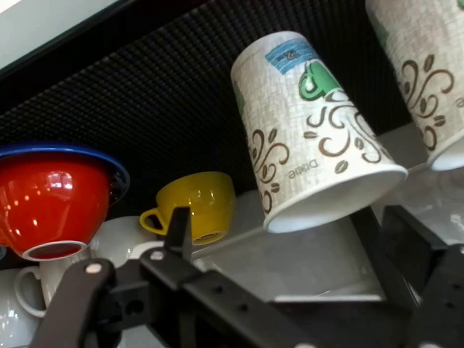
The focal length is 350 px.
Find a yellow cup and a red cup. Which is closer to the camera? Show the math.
Yellow cup: at (200, 203), depth ≈ 38.1 cm
Red cup: at (45, 203), depth ≈ 24.7 cm
Depths: 24.7 < 38.1
Closer to the camera: red cup
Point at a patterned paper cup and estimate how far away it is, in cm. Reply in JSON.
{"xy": [306, 130], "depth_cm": 19.0}
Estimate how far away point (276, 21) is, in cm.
22.0
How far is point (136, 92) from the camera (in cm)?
24.0
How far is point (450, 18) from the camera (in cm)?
17.1
